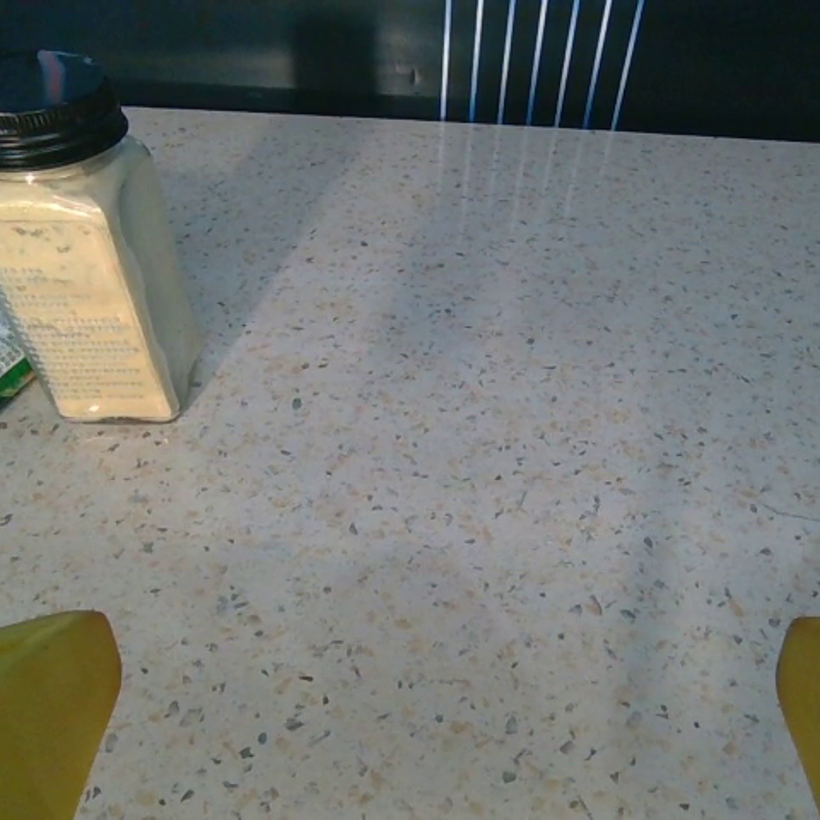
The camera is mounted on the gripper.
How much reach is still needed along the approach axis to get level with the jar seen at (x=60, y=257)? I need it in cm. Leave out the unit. 10.6
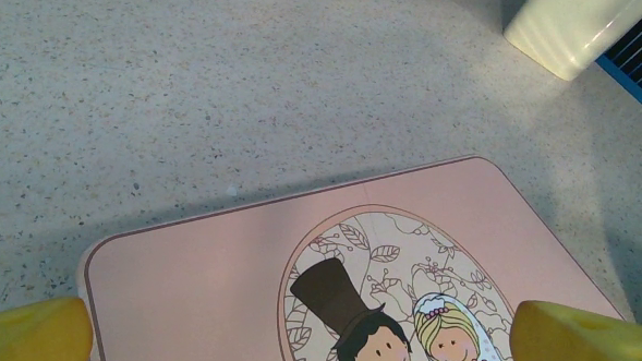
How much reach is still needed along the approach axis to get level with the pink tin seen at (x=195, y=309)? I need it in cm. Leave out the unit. 4.8
